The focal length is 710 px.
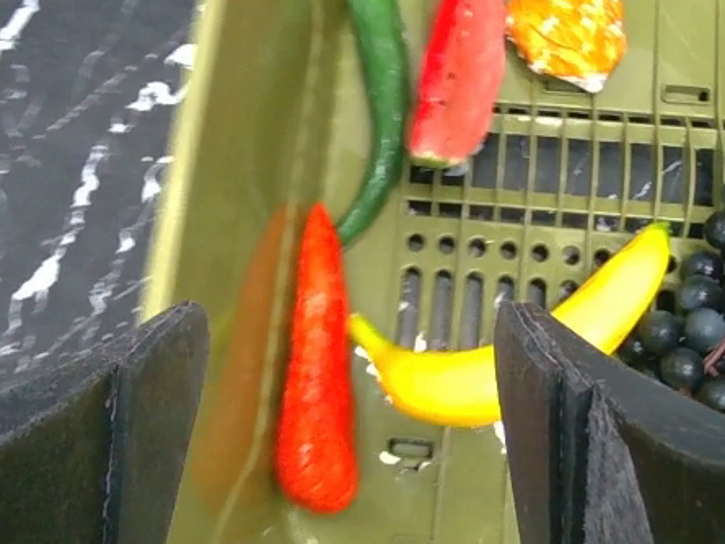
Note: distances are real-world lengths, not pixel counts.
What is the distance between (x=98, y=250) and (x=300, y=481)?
185 mm

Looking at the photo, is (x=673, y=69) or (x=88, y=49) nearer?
(x=673, y=69)

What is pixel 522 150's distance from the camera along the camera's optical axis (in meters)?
0.368

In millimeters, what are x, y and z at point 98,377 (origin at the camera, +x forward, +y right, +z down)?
(99, -36, 14)

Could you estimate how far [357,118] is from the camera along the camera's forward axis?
1.225 feet

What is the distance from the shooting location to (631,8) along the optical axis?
1.212 feet

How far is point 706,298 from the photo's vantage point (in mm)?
312

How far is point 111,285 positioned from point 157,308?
7.81 inches

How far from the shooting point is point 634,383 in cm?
9.5

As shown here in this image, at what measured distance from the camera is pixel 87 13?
43.7 cm

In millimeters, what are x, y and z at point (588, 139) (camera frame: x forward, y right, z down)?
(364, 119, -70)

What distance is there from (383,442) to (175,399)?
0.763 ft

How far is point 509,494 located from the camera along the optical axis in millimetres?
341

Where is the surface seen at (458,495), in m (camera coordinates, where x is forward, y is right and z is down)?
(0.341, 0.046, 0.106)

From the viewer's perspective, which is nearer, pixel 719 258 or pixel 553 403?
pixel 553 403

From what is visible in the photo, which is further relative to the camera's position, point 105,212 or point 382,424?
point 105,212

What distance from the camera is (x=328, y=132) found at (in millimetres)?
361

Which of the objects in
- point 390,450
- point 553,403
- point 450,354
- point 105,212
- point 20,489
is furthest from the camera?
point 105,212

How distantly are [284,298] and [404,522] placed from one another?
12.1cm

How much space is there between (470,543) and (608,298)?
0.433 feet

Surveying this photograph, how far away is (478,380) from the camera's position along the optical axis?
311mm

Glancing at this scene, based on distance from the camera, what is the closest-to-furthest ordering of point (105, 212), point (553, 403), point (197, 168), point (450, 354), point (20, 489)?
point (20, 489) < point (553, 403) < point (197, 168) < point (450, 354) < point (105, 212)

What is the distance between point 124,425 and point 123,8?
398 mm
